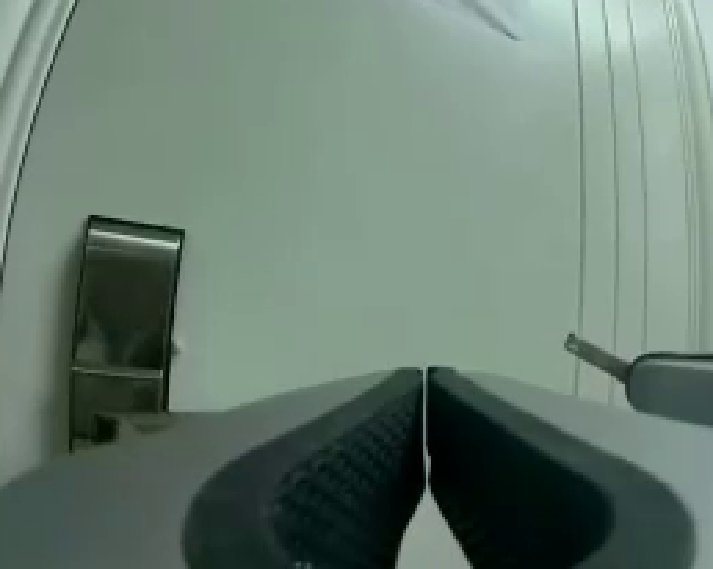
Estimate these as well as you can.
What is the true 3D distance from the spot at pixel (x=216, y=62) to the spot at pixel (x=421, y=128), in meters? It comes to 0.200 meters.
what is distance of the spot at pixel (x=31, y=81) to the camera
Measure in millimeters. Roughly 254 millimeters from the viewpoint.
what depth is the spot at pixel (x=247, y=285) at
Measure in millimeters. The depth is 334 millimeters.
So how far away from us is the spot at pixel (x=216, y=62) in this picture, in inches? I'd say 12.0 inches.
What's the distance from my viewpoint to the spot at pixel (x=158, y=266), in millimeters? That's 302 millimeters.
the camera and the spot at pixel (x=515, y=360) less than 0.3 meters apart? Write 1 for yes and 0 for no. 0
